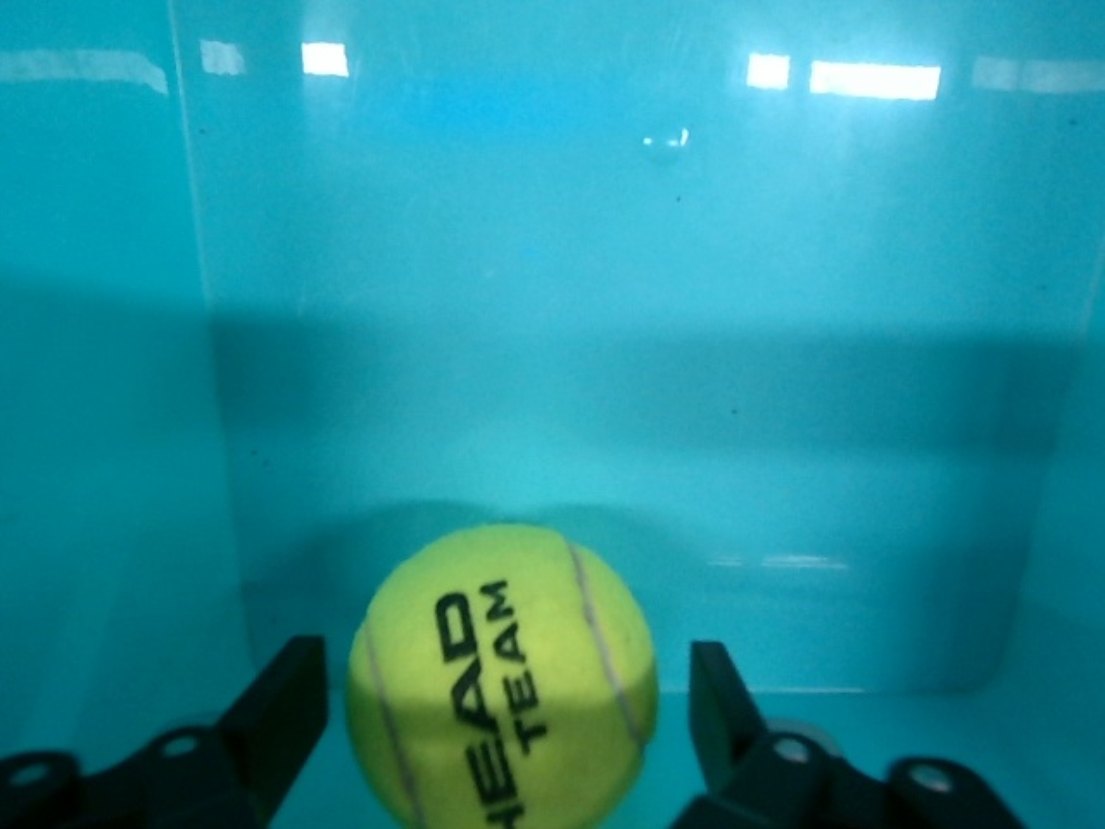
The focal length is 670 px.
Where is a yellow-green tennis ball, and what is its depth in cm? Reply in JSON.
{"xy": [501, 695], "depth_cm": 12.7}
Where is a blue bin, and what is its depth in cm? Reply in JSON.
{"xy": [712, 289], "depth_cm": 16.3}
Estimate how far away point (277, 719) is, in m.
0.121
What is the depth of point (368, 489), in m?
0.175
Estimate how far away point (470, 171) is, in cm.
15.4
